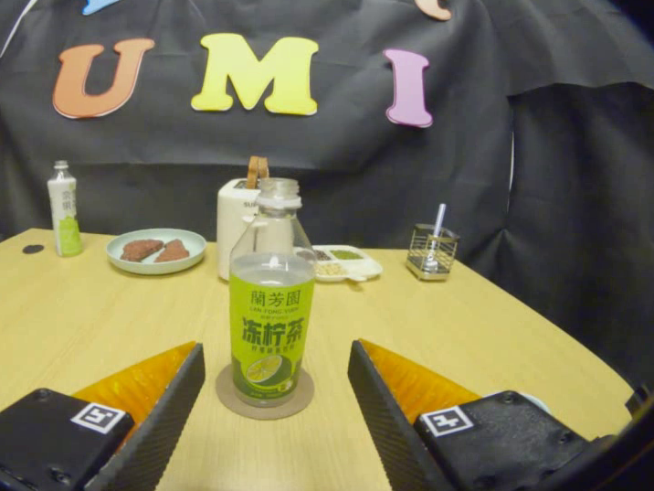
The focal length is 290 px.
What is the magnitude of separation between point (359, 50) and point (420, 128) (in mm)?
322

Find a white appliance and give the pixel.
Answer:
[237,226]

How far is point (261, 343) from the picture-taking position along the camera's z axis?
202 millimetres

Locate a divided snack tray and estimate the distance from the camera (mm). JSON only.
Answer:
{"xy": [344, 261], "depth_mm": 583}

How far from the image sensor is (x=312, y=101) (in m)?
0.68

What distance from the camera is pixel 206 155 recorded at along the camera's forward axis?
25.48 inches

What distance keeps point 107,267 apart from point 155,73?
0.57 meters

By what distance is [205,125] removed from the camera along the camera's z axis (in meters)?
0.62

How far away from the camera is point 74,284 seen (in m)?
0.35

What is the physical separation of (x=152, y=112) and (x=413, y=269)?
0.75 meters

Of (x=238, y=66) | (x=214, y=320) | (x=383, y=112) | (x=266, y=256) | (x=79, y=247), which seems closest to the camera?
(x=266, y=256)

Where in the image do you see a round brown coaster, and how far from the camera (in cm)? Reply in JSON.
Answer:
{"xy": [276, 412], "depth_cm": 22.2}

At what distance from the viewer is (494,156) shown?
86.6cm

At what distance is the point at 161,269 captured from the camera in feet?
1.47

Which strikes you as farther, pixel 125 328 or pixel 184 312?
pixel 184 312

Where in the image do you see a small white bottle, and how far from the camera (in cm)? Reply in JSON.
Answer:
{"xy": [64, 211], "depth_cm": 39.4}

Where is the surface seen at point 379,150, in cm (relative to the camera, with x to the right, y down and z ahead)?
(15.3, -29.9, 77.2)

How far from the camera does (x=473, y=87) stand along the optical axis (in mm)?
775

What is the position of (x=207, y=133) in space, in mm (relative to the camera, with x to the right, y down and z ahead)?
(-287, -319, 632)

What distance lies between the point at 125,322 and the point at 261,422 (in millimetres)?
235

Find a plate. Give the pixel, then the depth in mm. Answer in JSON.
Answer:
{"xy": [154, 251], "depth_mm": 520}

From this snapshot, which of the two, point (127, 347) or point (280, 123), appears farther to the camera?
point (280, 123)

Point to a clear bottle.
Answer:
(270, 308)
